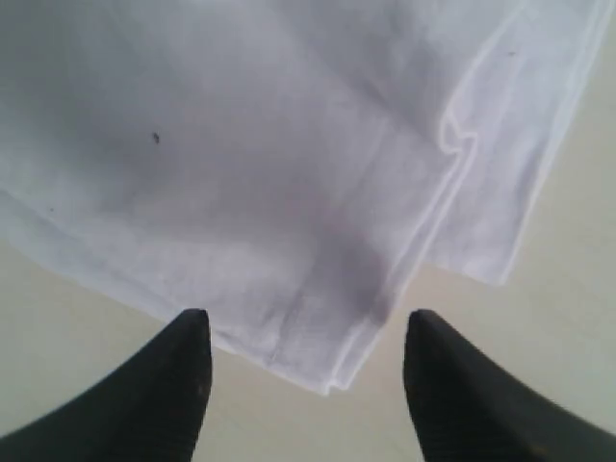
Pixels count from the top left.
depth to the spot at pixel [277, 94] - 151 mm.
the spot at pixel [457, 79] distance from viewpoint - 134 mm.
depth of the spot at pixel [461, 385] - 84 mm.
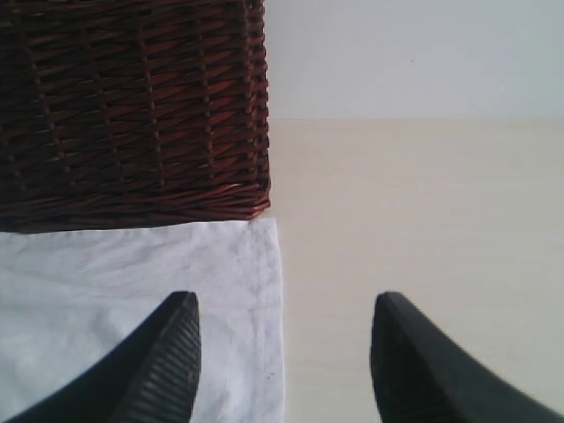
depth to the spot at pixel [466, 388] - 79 mm.
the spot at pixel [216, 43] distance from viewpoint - 397 mm.
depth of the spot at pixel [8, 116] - 413 mm.
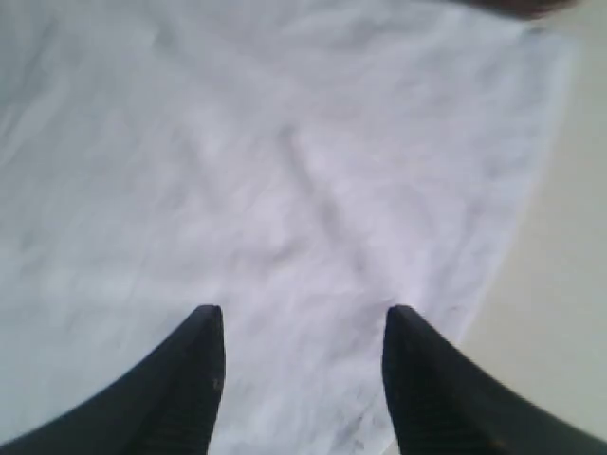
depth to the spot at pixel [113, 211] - 293 mm.
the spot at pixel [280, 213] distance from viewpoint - 277 mm.
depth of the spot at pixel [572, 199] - 259 mm.
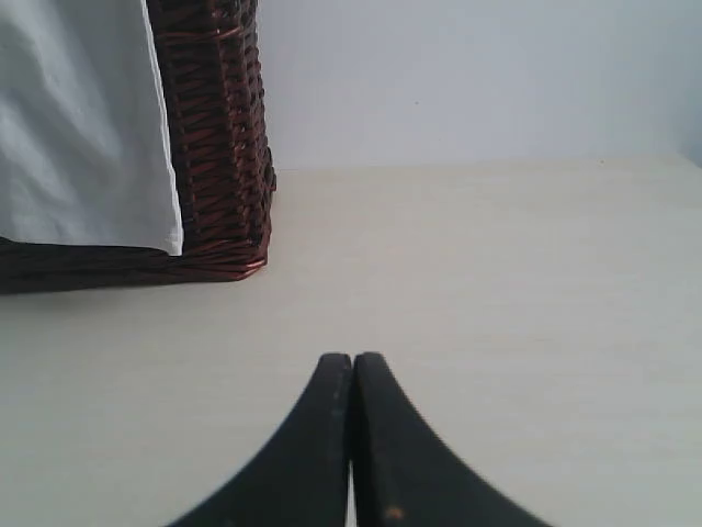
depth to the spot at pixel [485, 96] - 638 mm.
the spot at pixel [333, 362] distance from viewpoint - 110 mm.
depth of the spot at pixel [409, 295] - 450 mm.
